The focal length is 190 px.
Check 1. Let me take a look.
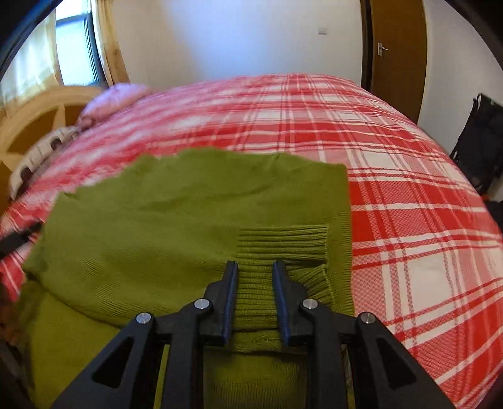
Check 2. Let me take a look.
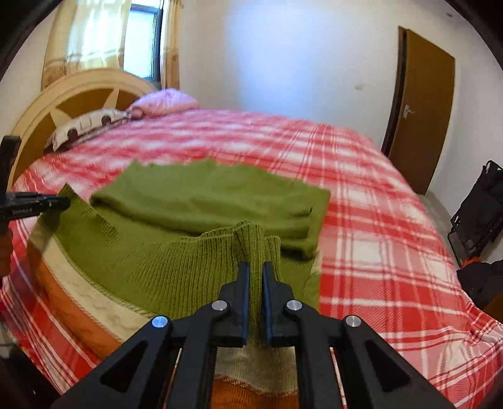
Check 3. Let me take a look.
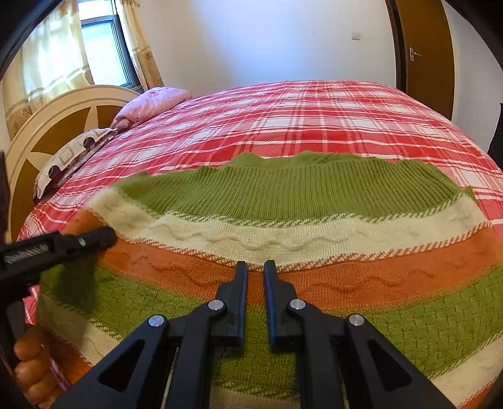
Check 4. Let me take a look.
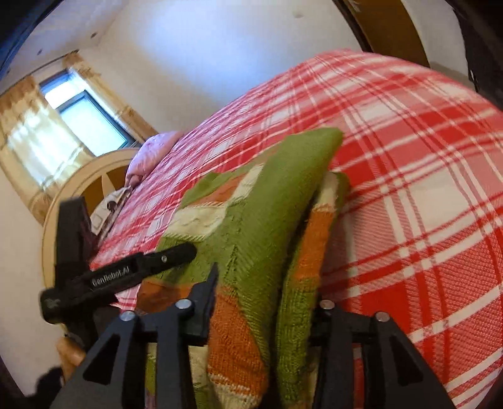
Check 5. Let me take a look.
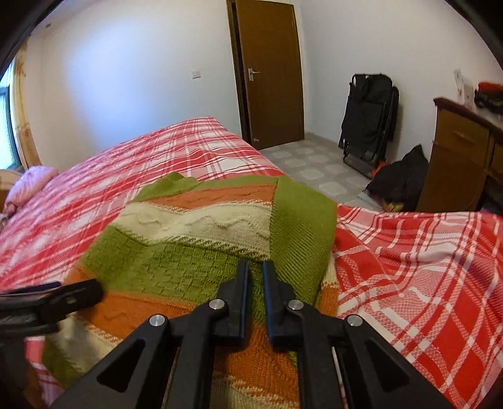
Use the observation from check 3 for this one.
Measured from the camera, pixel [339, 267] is 3.9 in away.
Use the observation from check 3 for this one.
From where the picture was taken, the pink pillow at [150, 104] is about 38.5 in away.
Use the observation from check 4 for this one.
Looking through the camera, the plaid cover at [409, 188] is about 4.6 in away.
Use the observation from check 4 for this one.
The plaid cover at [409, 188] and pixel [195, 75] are 93.0 in apart.
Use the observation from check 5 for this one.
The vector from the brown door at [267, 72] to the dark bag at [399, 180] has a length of 71.9 in.
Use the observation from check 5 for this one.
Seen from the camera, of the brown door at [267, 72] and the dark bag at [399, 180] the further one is the brown door.
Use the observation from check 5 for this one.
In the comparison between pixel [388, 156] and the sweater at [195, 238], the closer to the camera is the sweater at [195, 238].
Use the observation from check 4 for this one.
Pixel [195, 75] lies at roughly 66.7 in from the camera.
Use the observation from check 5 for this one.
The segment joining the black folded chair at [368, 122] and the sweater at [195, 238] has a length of 67.2 in.
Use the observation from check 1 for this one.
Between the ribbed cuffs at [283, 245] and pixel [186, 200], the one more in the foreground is the ribbed cuffs at [283, 245].
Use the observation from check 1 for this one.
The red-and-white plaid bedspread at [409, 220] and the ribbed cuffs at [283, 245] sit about 5.1 in from each other.
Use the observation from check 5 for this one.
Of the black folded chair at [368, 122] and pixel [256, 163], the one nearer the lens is pixel [256, 163].
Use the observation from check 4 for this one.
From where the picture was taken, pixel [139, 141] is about 65.2 in away.
